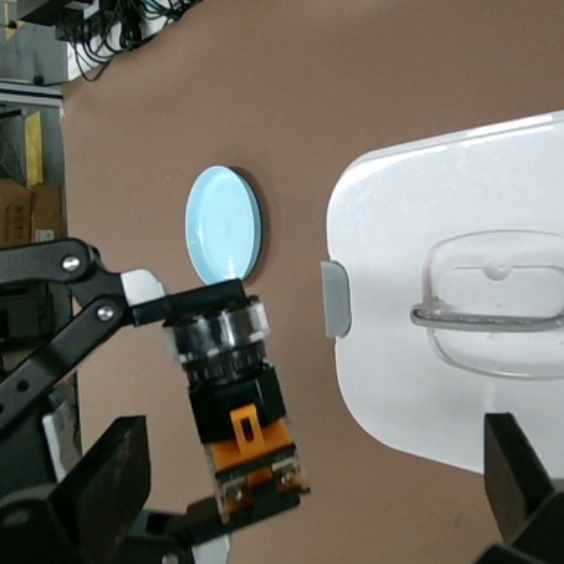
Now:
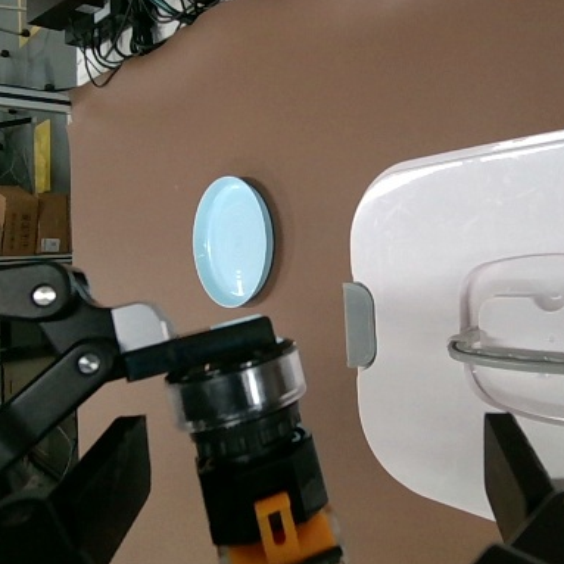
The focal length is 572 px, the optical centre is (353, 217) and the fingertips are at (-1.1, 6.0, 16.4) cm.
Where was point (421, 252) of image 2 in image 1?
[388, 232]
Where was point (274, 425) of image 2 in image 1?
[244, 356]
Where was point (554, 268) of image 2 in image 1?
[500, 243]
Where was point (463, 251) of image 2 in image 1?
[424, 230]
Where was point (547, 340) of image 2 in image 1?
[494, 306]
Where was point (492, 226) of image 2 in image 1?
[448, 207]
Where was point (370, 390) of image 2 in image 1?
[346, 358]
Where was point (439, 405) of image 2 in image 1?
[405, 367]
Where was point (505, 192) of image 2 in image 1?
[459, 177]
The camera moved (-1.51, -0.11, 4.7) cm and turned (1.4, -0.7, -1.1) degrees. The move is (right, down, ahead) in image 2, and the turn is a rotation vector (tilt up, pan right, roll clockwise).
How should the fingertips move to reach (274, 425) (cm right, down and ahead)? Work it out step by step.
In image 1: (244, 356)
Lens distortion: small
Without the rotation = (244, 356) rotated by (-1.4, 0.7, 1.1) degrees = (248, 368)
Parallax in y = 368 − 425 = -57 px
Pixels from centre = 368 − 217 = 151 px
Depth = (focal length × move down − pixels from centre × move ahead) ÷ parallax = (572 × (-0.11) − 151 × 4.7) ÷ (-57) = (-62.92 − 709.7) ÷ (-57) = -772.62 ÷ (-57) = 13.6 cm
Right of the camera = (x − centre x) × depth ÷ focal length = (274 − 353) × 13.6 ÷ 572 = -1.9 cm
Down from the camera = (y − centre y) × depth ÷ focal length = (425 − 217) × 13.6 ÷ 572 = 4.9 cm
Offset = (right, down, depth) − fingertips = (-1.9, 4.9, 13.6) − (-1.1, 6.0, 16.4) = (-0.8, -1.1, -2.8) cm
If I closed now, would that point be between the fingertips? maybe
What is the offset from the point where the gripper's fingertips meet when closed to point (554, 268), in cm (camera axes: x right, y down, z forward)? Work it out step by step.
In image 1: (500, 243)
Lens distortion: small
Without the rotation = (500, 243) rotated by (-1.4, 0.7, 1.1) degrees = (507, 260)
Parallax in x = 507 − 554 = -47 px
Pixels from centre = 507 − 353 = 154 px
Depth = (focal length × move right − pixels from centre × move ahead) ÷ parallax = (572 × (-1.51) − 154 × 4.7) ÷ (-47) = (-863.72 − 723.8) ÷ (-47) = -1587.52 ÷ (-47) = 33.8 cm
Right of the camera = (x − centre x) × depth ÷ focal length = (554 − 353) × 33.8 ÷ 572 = 11.9 cm
Down from the camera = (y − centre y) × depth ÷ focal length = (268 − 217) × 33.8 ÷ 572 = 3.0 cm
Offset = (right, down, depth) − fingertips = (11.9, 3.0, 33.8) − (-1.1, 6.0, 16.4) = (13.0, -3.0, 17.4) cm
If I closed now, would that point be between the fingertips? no
